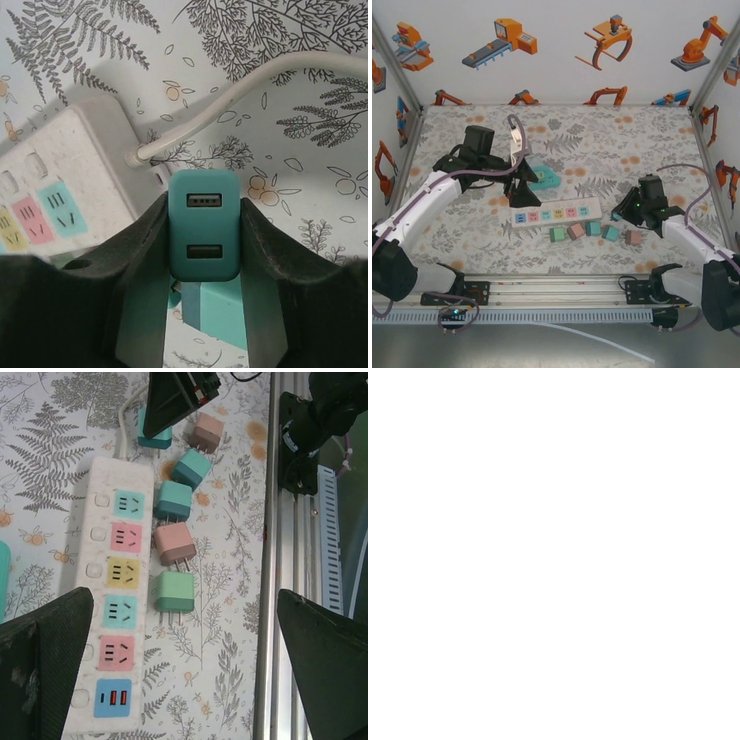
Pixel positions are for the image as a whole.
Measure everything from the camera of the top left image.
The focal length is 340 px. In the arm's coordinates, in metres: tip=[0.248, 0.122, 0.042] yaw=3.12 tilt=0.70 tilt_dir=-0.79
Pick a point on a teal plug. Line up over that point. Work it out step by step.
Teal plug: at (204, 252)
Where the gripper would land: (236, 178)
Error right in the picture ≈ 0.017 m (as if seen from straight overhead; perspective puts the point's pixel left of the landing spot)
Error up in the picture ≈ 0.000 m
Picture right, in the arm's axes = (cos(yaw), sin(yaw)) = (cos(3.12), sin(3.12)) = (-1.000, 0.022)
Picture up, in the arm's axes = (-sin(yaw), cos(yaw)) = (-0.022, -1.000)
Move = error right × picture right + error up × picture up = 0.017 × (-1.000, 0.022) + 0.000 × (-0.022, -1.000) = (-0.017, 0.000) m
Target = tip + move = (0.248, 0.122) + (-0.017, 0.000) = (0.231, 0.122) m
Distance to move = √((-0.017)² + 0.000²) = 0.017 m
Lined up before the move (within 0.02 m)? 0.017 < 0.02, so yes
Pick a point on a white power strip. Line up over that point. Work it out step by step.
White power strip: at (19, 196)
Where the gripper would land: (236, 178)
Error right in the picture ≈ -0.148 m
Error up in the picture ≈ -0.037 m
Picture right, in the arm's axes = (cos(yaw), sin(yaw)) = (cos(3.12), sin(3.12)) = (-1.000, 0.022)
Picture up, in the arm's axes = (-sin(yaw), cos(yaw)) = (-0.022, -1.000)
Move = error right × picture right + error up × picture up = -0.148 × (-1.000, 0.022) + (-0.037) × (-0.022, -1.000) = (0.149, 0.034) m
Target = tip + move = (0.248, 0.122) + (0.149, 0.034) = (0.397, 0.156) m
Distance to move = √(0.149² + 0.034²) = 0.153 m
Lined up before the move (within 0.02 m)? 0.153 ≥ 0.02, so no
